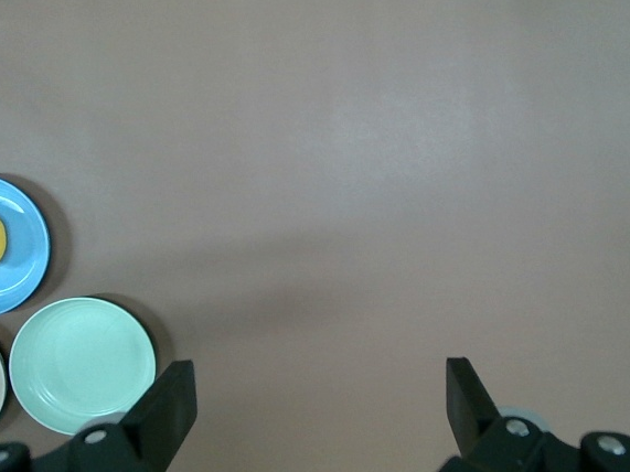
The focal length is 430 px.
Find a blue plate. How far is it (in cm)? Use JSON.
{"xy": [27, 249], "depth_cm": 59.0}
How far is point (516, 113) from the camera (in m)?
0.61
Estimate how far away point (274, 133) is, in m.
0.60
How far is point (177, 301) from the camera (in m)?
0.61
